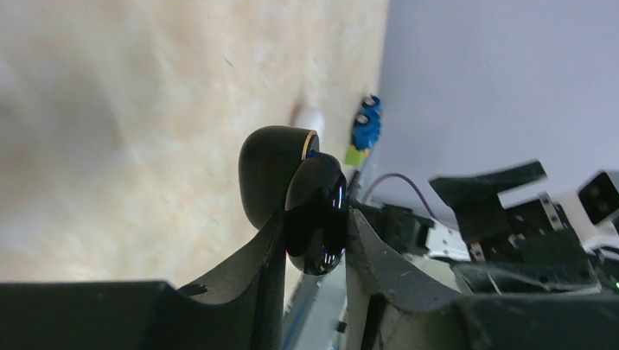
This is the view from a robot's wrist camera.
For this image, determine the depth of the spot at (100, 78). 0.144 meters
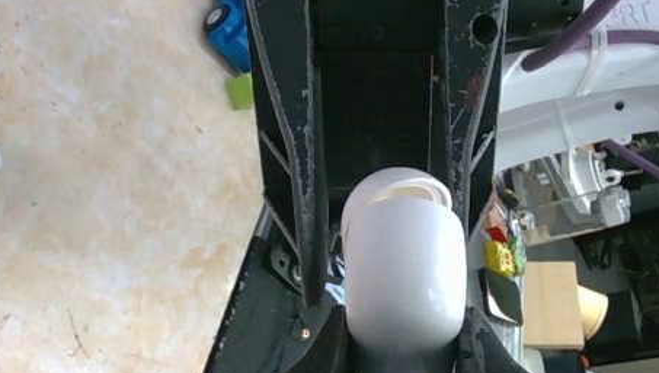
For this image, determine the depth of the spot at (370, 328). 0.115 meters
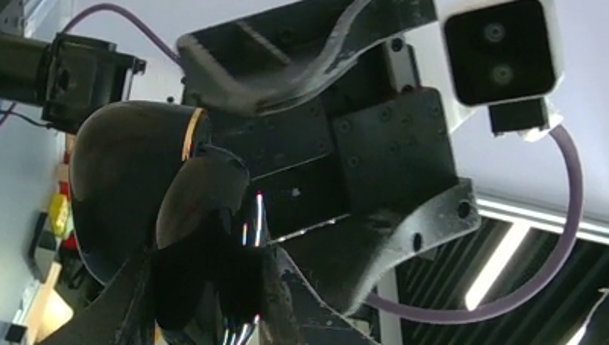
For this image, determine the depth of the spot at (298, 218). 0.280 meters
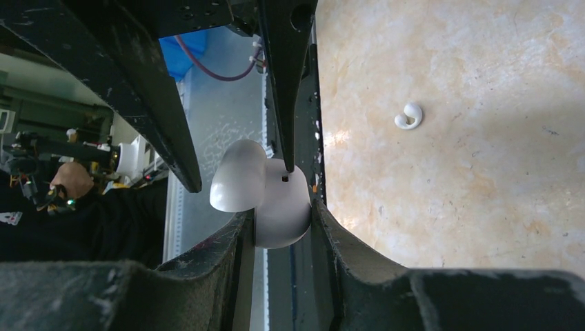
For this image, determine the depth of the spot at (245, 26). 0.424 meters
